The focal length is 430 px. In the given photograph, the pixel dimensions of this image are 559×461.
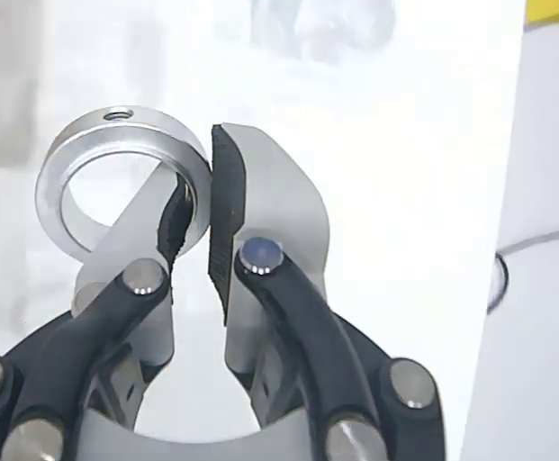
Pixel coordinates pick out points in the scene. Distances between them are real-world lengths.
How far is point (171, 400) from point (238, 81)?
0.195 metres

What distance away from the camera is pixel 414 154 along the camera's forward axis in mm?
267

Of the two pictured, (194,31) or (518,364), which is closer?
(194,31)

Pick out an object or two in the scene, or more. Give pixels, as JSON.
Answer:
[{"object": "silver metal ring", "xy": [120, 181]}]

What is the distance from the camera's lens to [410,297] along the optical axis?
0.929ft

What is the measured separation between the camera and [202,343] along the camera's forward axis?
27.8cm

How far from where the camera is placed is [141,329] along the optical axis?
83mm

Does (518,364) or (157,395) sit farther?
(518,364)

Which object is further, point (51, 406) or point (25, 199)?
point (25, 199)

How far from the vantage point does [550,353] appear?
94.6 cm

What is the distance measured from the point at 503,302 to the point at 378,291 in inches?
29.03

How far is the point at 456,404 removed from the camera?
0.975ft

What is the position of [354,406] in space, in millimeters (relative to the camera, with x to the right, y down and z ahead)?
(11, 27, 75)

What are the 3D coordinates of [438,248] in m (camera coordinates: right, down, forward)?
(0.093, 0.014, 0.279)

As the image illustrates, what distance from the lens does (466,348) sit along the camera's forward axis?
0.957 ft

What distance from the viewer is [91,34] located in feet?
0.747

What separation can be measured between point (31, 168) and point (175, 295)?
115 mm

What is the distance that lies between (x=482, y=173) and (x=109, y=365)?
25.2 cm
